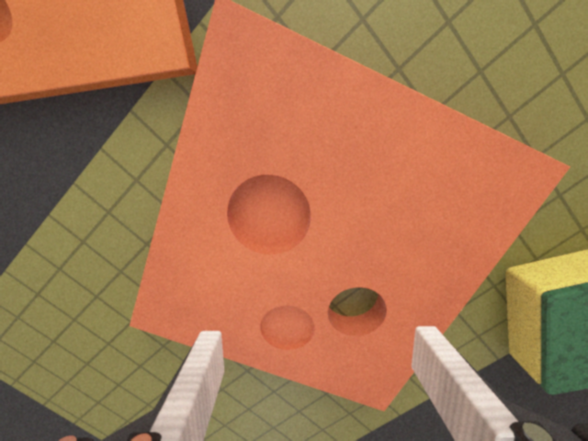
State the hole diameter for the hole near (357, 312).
4 centimeters

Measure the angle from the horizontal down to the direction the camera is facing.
71°

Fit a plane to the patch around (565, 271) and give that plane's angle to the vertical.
0°

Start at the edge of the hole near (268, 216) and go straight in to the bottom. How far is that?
1 centimeter

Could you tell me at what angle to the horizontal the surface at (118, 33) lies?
0°

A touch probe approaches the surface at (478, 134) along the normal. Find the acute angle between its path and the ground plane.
90°

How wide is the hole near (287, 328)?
3 centimeters

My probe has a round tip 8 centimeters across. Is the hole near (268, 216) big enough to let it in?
No

